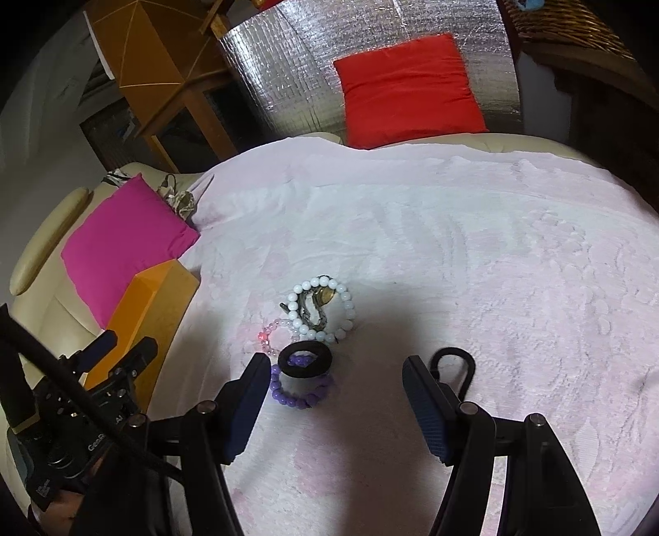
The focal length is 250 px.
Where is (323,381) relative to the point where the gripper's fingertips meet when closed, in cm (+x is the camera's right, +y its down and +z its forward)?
(-1.0, 3.7, 6.9)

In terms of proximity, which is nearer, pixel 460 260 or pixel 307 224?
pixel 460 260

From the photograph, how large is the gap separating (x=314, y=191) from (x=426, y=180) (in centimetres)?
20.1

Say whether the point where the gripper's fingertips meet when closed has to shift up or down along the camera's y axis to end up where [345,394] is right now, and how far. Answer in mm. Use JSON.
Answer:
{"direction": "down", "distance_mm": 43}

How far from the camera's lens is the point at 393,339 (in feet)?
0.653

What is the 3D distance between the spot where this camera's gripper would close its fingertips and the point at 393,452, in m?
0.084

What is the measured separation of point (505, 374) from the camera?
0.145 meters

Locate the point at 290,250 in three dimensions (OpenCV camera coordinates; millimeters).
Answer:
(-58, -55, 339)

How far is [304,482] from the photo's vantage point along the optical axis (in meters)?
0.150

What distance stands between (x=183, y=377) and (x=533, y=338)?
14.56 inches

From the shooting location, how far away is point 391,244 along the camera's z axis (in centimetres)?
27.1

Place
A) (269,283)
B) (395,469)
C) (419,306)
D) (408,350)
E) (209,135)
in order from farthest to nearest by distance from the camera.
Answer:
(209,135) → (269,283) → (419,306) → (408,350) → (395,469)

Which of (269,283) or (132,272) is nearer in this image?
(269,283)

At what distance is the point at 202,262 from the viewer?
429 millimetres

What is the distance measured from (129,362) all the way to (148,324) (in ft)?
0.629

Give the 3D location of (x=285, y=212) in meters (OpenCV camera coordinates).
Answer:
(-0.085, -0.137, 0.428)

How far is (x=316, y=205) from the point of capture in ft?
1.306

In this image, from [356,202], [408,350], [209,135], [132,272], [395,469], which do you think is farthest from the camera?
[209,135]

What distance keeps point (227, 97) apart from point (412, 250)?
1001mm

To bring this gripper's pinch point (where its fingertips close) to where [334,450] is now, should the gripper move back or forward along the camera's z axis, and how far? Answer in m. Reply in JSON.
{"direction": "forward", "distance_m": 0.030}

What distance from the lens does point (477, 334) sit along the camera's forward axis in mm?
173

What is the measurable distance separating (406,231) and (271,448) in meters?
0.260

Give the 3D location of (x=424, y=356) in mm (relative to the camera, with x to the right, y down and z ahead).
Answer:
(69, 50, 179)

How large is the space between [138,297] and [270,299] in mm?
369

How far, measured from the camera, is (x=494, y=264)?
0.203 m

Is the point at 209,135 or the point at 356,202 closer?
the point at 356,202

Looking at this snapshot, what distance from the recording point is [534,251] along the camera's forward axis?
0.631 feet
